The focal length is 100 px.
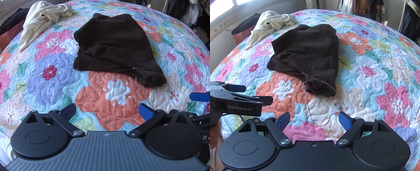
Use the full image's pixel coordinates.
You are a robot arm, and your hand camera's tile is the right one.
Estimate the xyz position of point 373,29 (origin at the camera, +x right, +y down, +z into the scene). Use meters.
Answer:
(0.411, -0.426, 0.477)

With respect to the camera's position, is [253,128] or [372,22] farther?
[372,22]

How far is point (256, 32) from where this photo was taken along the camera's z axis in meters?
0.43

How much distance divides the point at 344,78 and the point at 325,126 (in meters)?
0.15

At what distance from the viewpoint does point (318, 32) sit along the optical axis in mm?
302

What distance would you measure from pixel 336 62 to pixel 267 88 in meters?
0.23

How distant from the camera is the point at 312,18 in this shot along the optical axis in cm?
59.6

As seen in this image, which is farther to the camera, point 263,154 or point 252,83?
point 252,83

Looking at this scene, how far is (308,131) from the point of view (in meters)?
0.21

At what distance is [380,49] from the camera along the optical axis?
34.5cm

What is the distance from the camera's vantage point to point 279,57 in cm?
29.1

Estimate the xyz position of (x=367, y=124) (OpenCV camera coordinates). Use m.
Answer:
(0.052, 0.033, 0.082)

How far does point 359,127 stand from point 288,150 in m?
0.06

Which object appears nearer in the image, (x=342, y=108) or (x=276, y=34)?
(x=342, y=108)

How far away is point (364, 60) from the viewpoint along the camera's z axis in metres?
0.31

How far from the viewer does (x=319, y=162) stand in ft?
0.13

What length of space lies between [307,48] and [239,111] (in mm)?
272

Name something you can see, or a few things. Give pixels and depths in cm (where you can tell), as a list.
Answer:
- brown garment (309, 49): 29.8 cm
- orange suitcase (241, 35): 52.7 cm
- rack (402, 16)
